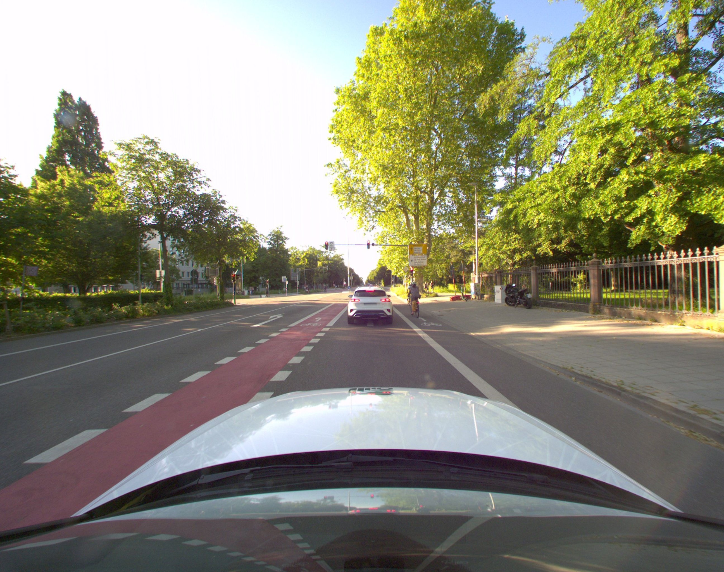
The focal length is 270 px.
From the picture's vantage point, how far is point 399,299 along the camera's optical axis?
28.7 metres

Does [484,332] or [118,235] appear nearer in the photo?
[484,332]

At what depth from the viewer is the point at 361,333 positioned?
8.64 metres

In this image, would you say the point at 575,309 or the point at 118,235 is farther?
the point at 118,235

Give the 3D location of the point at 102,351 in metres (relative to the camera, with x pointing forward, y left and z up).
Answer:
(6.92, 6.75, -1.69)

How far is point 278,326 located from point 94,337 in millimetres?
6249

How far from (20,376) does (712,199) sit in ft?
51.2

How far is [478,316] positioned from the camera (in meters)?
11.8

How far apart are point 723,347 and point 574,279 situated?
631 cm

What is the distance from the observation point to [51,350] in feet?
24.2

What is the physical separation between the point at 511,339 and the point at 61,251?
2855cm

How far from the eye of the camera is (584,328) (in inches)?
310

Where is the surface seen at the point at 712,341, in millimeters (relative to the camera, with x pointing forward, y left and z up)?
(5604, -7156, -1163)

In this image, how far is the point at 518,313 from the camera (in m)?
11.5

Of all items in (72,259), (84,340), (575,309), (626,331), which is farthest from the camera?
(72,259)

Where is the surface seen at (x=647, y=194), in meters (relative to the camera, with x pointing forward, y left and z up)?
(8.32, -8.60, 2.72)

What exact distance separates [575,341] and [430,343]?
3449 mm

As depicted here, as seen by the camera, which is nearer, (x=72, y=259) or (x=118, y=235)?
(x=118, y=235)

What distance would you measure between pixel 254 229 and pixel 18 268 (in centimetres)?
1466

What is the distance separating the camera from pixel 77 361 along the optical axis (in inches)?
234

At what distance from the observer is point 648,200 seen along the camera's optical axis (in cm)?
815

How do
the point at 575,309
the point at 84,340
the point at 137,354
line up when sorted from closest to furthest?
the point at 137,354 → the point at 84,340 → the point at 575,309

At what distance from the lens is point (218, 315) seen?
15888mm
